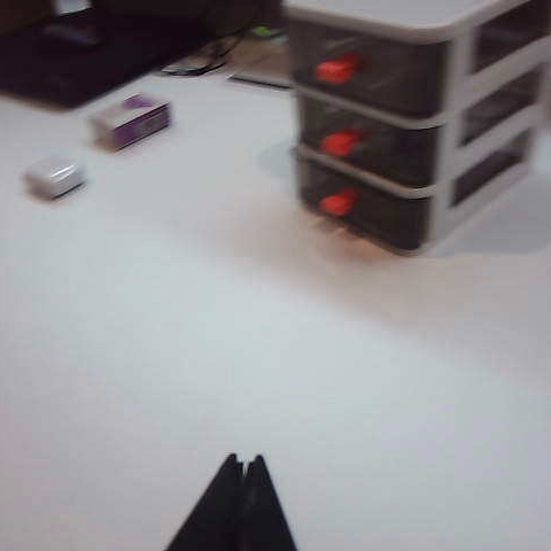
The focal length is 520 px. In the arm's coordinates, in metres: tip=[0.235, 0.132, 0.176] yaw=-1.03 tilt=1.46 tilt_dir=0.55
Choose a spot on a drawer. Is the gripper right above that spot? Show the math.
Drawer: at (404, 154)
Going straight down, the gripper lands: below the image
Gap right in the image ≈ 0.068 m
Gap up in the image ≈ 0.265 m
Image right, in the arm's axes = (cos(yaw), sin(yaw)) = (cos(-1.03), sin(-1.03)) = (0.515, -0.857)
Image up, in the arm's axes = (-sin(yaw), cos(yaw)) = (0.857, 0.515)
Move = gap right * image right + gap up * image up = 0.068 * (0.515, -0.857) + 0.265 * (0.857, 0.515) = (0.262, 0.078) m
Target = tip + move = (0.235, 0.132) + (0.262, 0.078) = (0.497, 0.210) m
Length of the move = sqrt(0.262^2 + 0.078^2) = 0.273 m
Lined up (within 0.02 m)? 0.273 >= 0.02, so no
